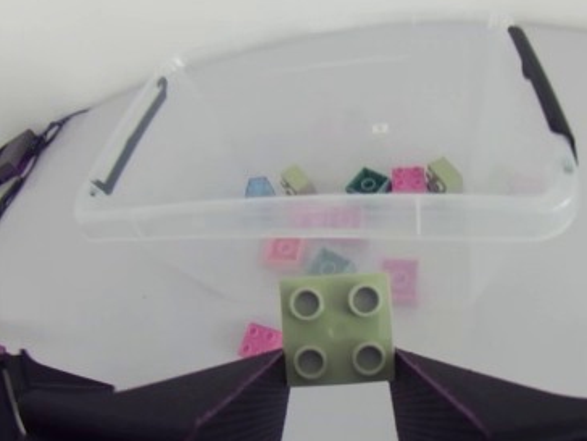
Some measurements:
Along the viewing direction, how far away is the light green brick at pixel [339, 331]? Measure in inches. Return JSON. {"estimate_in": 3.9}
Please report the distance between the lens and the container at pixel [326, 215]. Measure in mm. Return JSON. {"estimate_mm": 146}
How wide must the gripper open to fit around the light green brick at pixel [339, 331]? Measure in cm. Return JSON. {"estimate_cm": 3.0}
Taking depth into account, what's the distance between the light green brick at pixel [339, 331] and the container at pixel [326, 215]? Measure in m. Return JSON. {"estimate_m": 0.060}
